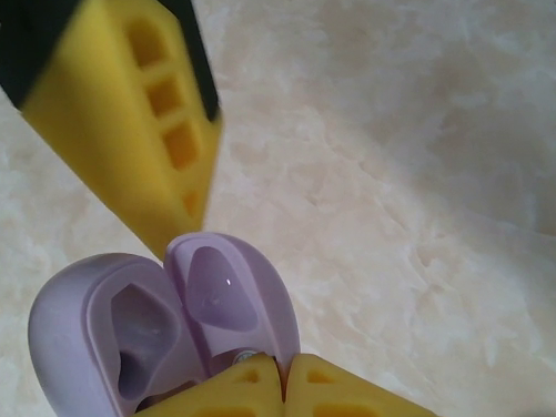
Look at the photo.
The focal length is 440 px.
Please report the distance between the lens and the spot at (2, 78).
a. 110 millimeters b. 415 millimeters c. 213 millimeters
a
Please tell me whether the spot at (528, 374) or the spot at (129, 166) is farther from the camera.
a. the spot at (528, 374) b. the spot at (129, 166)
a
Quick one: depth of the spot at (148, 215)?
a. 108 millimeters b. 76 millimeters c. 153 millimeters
a
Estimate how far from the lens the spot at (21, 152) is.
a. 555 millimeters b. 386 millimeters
b
